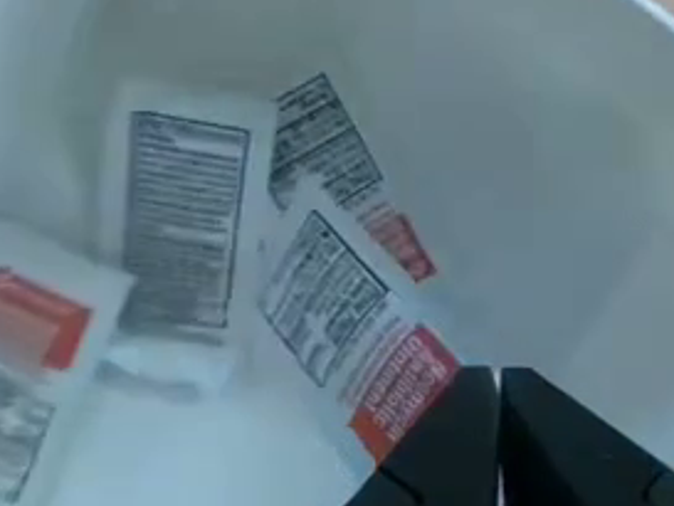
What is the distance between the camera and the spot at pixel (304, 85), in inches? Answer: around 6.7 in
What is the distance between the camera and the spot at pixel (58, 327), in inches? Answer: around 7.0 in
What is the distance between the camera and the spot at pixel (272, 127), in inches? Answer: around 6.8 in
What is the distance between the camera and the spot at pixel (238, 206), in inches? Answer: around 6.9 in
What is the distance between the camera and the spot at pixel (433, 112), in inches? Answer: around 6.8 in
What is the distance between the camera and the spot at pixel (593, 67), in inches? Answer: around 6.7 in
